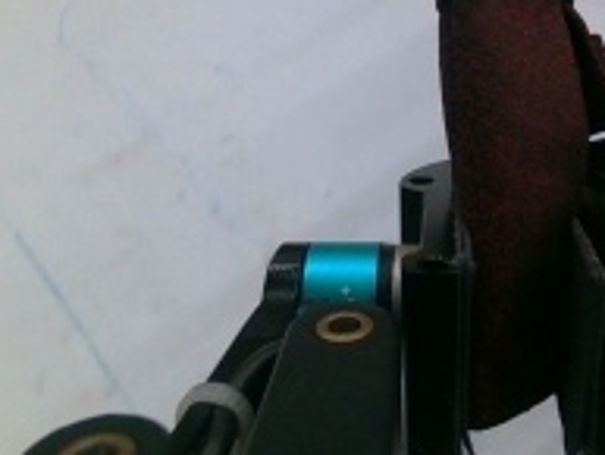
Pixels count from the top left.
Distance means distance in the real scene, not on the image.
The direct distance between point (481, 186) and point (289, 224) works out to 0.158m.
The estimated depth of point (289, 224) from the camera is 0.230m.
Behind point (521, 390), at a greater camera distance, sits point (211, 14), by 0.208m.
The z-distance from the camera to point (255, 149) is 0.248m.
